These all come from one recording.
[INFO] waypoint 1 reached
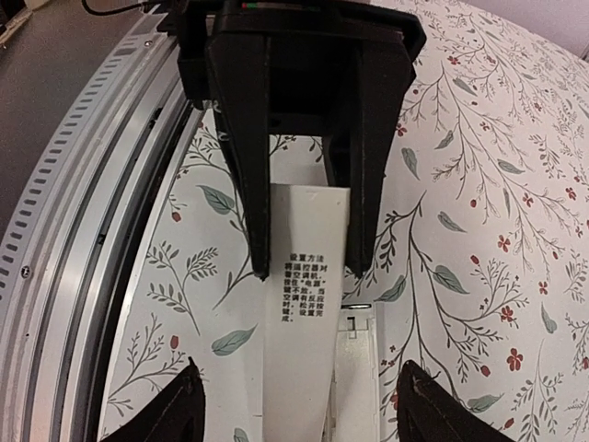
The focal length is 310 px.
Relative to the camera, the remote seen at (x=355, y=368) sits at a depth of six inches.
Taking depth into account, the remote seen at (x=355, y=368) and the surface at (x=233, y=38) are six inches apart.
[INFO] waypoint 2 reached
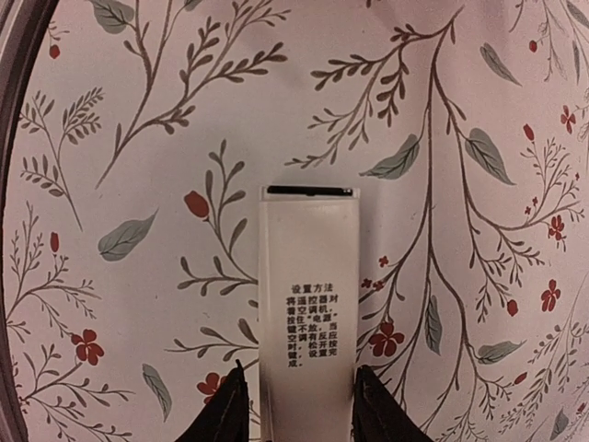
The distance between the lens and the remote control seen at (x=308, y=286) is three inches.
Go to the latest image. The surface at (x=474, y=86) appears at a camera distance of four inches.
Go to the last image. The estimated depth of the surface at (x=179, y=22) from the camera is four inches.
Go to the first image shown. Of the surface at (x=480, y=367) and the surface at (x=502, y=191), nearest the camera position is the surface at (x=480, y=367).
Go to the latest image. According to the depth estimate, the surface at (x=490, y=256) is five inches from the camera.
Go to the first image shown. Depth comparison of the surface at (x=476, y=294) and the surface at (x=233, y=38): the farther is the surface at (x=476, y=294).
